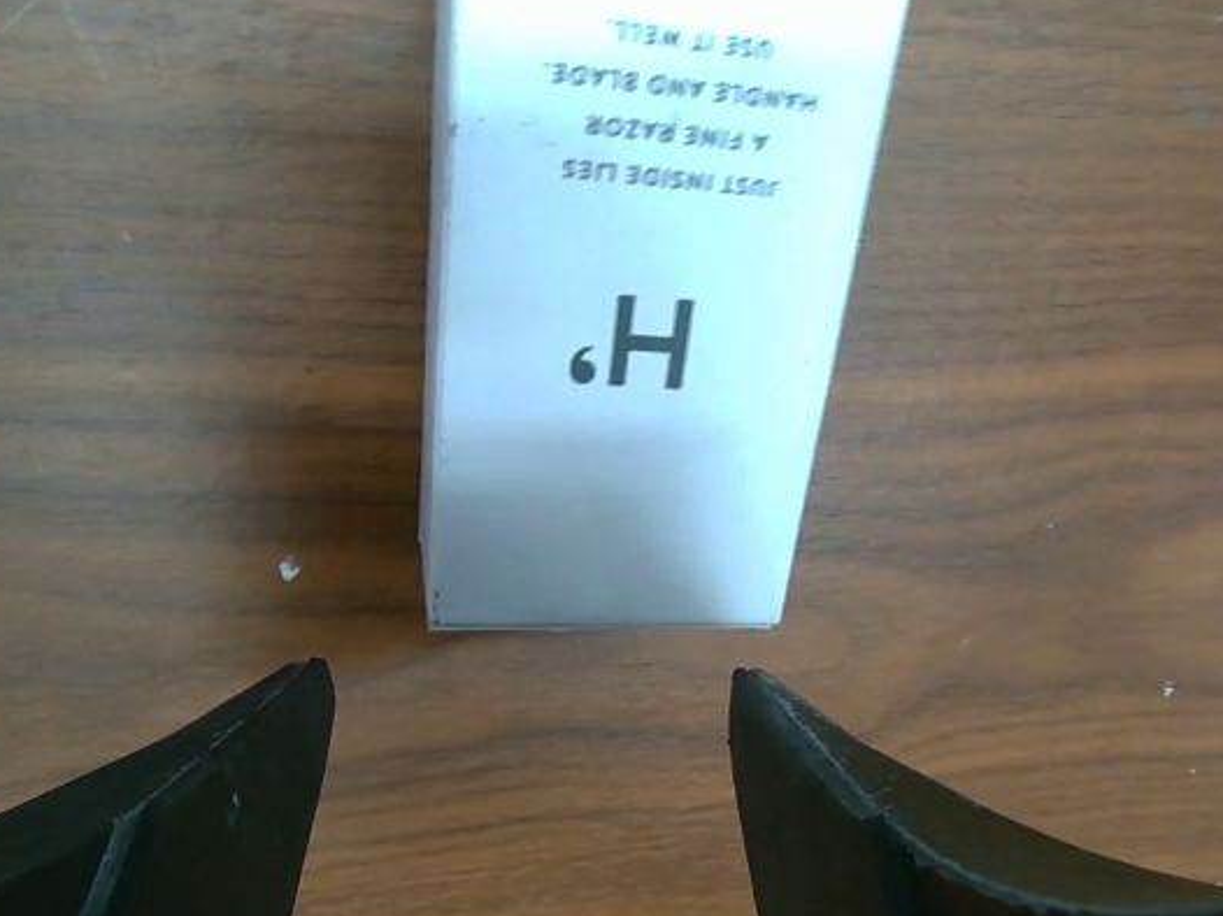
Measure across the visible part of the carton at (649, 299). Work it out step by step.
Actual size ~ 5.4 cm
Edges: (428, 293), (844, 306)
Size in the image = sqrt((844 - 428)**2 + (306 - 293)**2) = 416 px
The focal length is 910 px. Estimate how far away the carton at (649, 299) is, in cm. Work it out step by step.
Distance from the camera = focal length * actual size / size in the image = 910 * 5.4 / 416 = 11.8 cm
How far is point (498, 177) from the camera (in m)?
0.107
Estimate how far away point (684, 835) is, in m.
0.206
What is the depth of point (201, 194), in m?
0.136
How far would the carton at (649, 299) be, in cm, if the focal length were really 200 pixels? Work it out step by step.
Distance from the camera = focal length * actual size / size in the image = 200 * 5.4 / 416 = 2.6 cm
